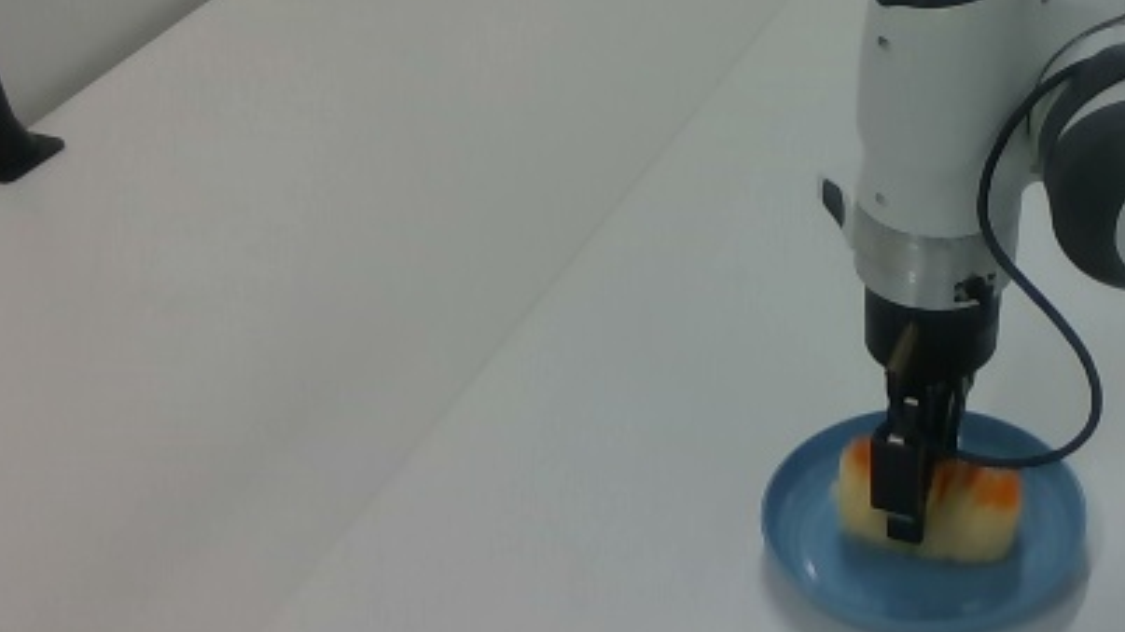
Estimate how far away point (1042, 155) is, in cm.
81.8
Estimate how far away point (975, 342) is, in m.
0.911
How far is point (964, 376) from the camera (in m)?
0.922
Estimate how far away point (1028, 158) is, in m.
0.861
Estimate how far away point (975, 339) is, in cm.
91.0
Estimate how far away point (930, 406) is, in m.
0.936
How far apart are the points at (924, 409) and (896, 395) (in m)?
0.017
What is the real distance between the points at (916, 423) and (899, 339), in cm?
5.3
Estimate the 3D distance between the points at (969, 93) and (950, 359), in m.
0.166
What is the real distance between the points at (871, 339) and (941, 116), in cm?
16.1
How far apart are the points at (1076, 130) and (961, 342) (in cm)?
16.4
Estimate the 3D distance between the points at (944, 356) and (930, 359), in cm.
0.8
